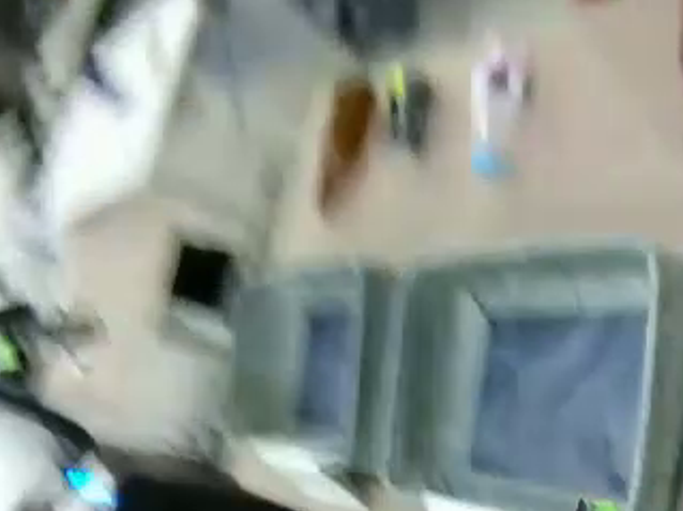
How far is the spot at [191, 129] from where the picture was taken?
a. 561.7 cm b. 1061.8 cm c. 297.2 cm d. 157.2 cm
c
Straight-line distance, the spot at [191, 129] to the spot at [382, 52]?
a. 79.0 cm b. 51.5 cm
a
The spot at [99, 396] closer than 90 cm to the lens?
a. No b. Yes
a
